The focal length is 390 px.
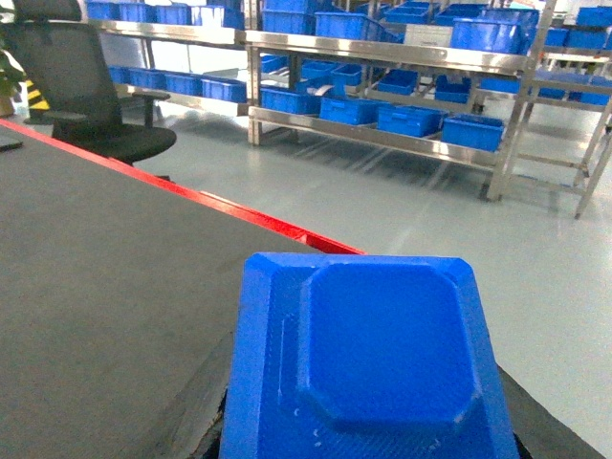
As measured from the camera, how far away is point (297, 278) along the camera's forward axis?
69mm

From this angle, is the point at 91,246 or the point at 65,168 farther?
the point at 65,168

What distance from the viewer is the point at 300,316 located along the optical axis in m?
0.064

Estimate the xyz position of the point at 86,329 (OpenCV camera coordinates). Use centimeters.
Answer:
(-22.4, 8.8, 37.7)

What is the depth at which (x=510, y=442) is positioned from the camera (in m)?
0.060

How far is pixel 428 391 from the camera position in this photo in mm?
61

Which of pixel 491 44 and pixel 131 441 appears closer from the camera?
pixel 131 441

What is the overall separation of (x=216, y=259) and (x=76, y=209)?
27.4cm

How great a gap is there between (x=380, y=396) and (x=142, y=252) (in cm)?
49.9

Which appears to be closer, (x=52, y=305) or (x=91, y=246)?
(x=52, y=305)

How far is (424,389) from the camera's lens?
6.2cm

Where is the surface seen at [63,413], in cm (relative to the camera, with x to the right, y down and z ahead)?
(-19.5, 13.5, 29.9)

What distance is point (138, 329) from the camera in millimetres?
382

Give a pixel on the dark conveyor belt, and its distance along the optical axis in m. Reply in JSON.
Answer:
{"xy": [106, 277], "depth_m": 0.452}

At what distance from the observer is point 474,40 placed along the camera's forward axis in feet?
7.118

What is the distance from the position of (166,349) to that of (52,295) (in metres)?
0.161

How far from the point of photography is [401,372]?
0.205ft

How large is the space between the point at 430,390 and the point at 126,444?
11.76 inches
